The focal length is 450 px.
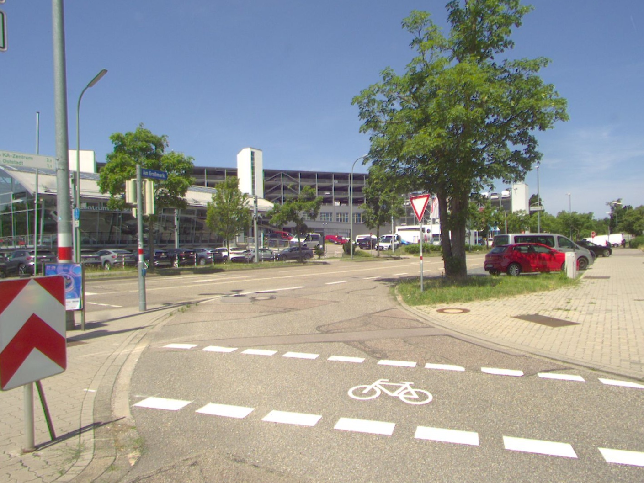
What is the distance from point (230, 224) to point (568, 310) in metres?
29.0

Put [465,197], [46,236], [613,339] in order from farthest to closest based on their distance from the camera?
[46,236] > [465,197] > [613,339]

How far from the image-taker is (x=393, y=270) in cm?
2836

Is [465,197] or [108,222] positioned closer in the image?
[465,197]

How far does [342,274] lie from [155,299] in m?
12.1

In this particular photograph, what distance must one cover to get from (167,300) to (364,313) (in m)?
6.20

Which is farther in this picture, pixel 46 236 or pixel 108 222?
pixel 108 222

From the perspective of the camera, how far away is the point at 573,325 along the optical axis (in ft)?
27.5

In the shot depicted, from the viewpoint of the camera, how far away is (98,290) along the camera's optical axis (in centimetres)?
1691

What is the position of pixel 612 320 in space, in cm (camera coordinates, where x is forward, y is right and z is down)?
(859, 563, 147)

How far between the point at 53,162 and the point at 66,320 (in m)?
6.29

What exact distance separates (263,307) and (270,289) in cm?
453

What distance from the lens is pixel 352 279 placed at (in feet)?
68.7

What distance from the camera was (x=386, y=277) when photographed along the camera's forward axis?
22.2 meters

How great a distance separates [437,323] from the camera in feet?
30.6

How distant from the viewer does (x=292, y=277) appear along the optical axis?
22863 millimetres

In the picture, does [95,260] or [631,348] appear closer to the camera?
[631,348]

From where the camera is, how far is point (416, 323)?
9.34m

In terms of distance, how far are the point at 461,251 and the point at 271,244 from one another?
3902 cm

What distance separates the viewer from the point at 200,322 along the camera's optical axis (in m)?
9.33

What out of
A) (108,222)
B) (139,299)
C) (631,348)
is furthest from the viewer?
(108,222)

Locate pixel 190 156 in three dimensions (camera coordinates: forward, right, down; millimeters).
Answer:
(25460, -7394, -4610)

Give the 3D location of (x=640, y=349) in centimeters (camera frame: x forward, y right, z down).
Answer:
(661, 476, 155)
